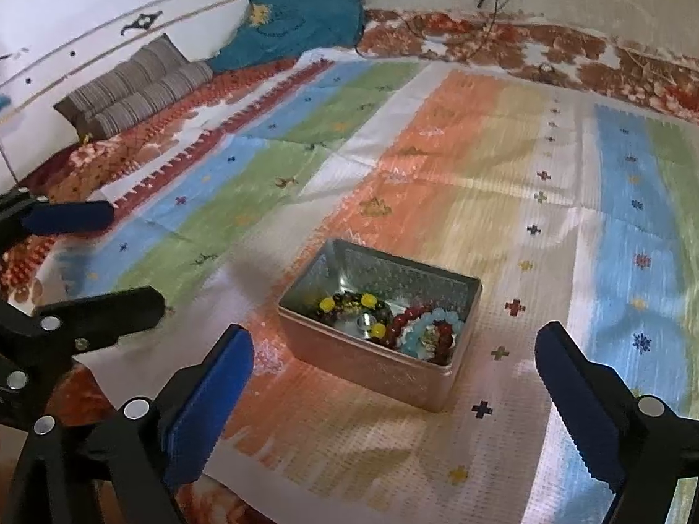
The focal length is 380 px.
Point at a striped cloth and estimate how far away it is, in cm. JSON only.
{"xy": [680, 258], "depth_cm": 37.6}
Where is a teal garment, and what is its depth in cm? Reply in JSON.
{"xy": [302, 5], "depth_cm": 96.9}
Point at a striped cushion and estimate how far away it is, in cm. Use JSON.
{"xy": [135, 85], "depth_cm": 72.2}
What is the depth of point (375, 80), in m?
0.76
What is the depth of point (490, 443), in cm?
24.1
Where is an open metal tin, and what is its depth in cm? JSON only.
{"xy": [364, 364], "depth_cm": 26.7}
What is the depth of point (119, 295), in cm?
10.8
